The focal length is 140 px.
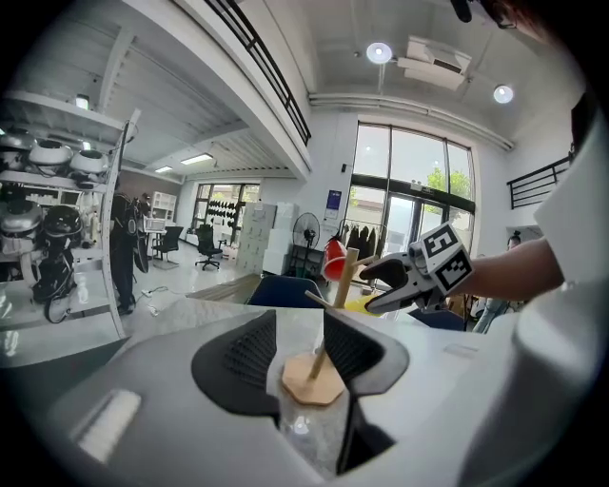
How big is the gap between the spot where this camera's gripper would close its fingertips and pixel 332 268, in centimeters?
18.9

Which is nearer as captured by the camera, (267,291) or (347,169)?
(267,291)

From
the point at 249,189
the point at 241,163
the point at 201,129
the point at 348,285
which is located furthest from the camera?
the point at 249,189

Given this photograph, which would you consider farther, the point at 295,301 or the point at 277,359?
the point at 295,301

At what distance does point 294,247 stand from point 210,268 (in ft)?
7.235

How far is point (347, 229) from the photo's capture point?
3.199 meters

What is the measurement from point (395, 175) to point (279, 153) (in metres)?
2.935

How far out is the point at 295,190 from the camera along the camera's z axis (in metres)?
3.623

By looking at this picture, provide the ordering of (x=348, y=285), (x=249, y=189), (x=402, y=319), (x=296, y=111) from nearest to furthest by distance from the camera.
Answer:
(x=348, y=285), (x=402, y=319), (x=296, y=111), (x=249, y=189)

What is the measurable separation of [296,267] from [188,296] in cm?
217.9

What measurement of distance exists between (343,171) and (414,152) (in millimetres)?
2197

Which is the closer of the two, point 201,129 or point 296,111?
point 201,129

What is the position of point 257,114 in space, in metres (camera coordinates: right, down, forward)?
(-0.526, -1.566, 1.402)

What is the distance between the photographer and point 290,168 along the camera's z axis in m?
2.952

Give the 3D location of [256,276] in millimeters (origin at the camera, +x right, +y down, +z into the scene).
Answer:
(-1060, 887, 3363)

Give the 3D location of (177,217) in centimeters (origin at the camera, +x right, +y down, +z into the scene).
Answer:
(-489.2, -91.5, 467.2)

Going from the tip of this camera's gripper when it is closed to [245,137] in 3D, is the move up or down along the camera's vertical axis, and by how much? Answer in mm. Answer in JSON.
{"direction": "up", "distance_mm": 2042}

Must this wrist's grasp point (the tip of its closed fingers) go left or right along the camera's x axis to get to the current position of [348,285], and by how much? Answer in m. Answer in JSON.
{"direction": "right", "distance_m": 0.083}

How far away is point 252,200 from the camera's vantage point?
4396mm

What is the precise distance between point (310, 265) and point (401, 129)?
15.270 feet

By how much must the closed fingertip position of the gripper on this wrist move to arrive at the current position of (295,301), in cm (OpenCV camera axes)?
(-3.0, 26.1, 59.3)

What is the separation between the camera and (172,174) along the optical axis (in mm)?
3964

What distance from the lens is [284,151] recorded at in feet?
7.434

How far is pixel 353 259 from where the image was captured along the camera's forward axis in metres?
0.247

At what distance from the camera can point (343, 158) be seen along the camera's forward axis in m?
3.284

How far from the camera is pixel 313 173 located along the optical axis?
3.487m

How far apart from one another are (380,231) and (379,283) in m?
1.330
